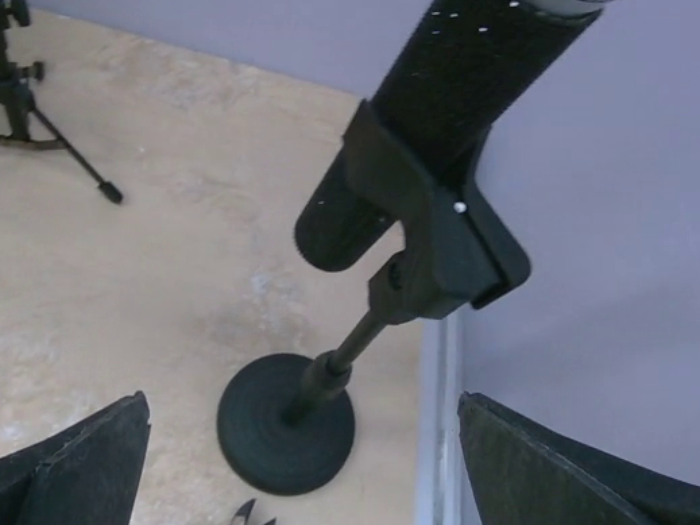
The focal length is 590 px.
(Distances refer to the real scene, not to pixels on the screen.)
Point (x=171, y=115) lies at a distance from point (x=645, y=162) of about 41.9cm.
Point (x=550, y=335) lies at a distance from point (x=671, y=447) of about 14.6cm.
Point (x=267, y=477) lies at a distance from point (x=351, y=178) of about 28.8cm.
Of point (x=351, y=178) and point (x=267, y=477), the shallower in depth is point (x=351, y=178).
